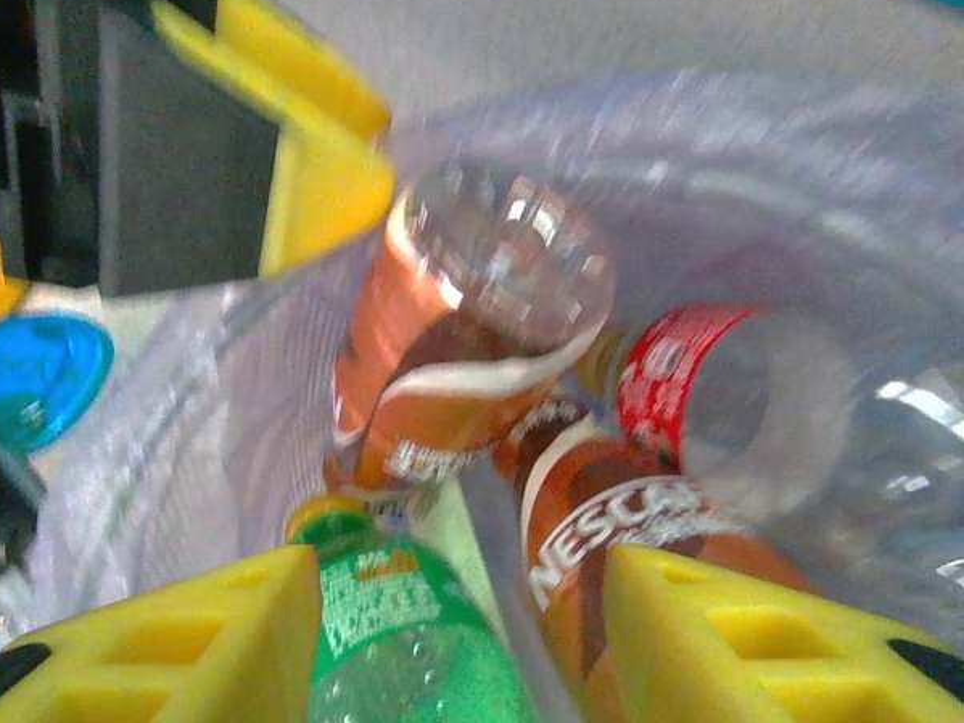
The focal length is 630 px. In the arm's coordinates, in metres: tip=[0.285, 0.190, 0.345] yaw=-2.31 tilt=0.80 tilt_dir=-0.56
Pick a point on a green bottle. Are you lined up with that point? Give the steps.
Green bottle: pixel (401, 643)
Spot straight below the gripper: (512, 567)
Gap right in the image: about -0.022 m
Gap up in the image: about -0.016 m
Image right, in the arm's axes = (cos(yaw), sin(yaw)) = (cos(-2.31), sin(-2.31)) = (-0.674, -0.739)
Image up, in the arm's axes = (-sin(yaw), cos(yaw)) = (0.739, -0.674)
Move = gap right * image right + gap up * image up = -0.022 * (-0.674, -0.739) + (-0.016) * (0.739, -0.674) = (0.003, 0.027) m
Goal = tip + move = (0.285, 0.190) + (0.003, 0.027) = (0.288, 0.217) m
Length of the move = sqrt(0.003^2 + 0.027^2) = 0.027 m
Lined up (within 0.02 m)? 0.027 >= 0.02, so no
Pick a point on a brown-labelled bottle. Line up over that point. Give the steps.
Brown-labelled bottle: pixel (578, 495)
Spot straight below the gripper: (512, 567)
Gap right in the image: about 0.018 m
Gap up in the image: about 0.016 m
Image right, in the arm's axes = (cos(yaw), sin(yaw)) = (cos(-2.31), sin(-2.31)) = (-0.674, -0.739)
Image up, in the arm's axes = (-sin(yaw), cos(yaw)) = (0.739, -0.674)
Move = gap right * image right + gap up * image up = 0.018 * (-0.674, -0.739) + 0.016 * (0.739, -0.674) = (0.000, -0.024) m
Goal = tip + move = (0.285, 0.190) + (0.000, -0.024) = (0.285, 0.166) m
Length of the move = sqrt(0.000^2 + (-0.024)^2) = 0.024 m
Lined up already (within 0.02 m)? 0.024 >= 0.02, so no
